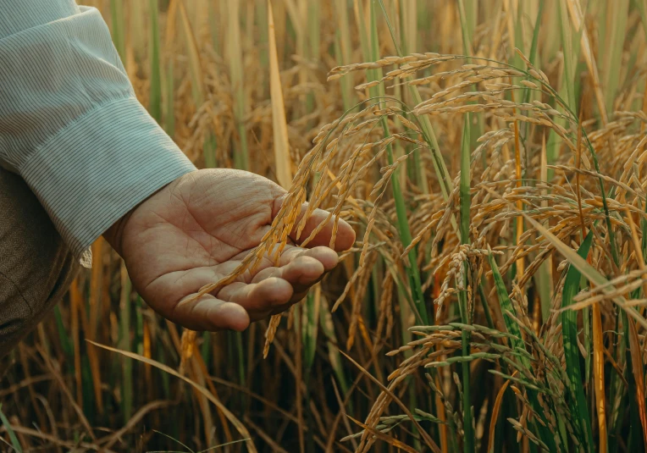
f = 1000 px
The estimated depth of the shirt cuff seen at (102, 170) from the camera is 66.4 centimeters.
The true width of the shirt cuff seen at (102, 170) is 9.3 centimeters.
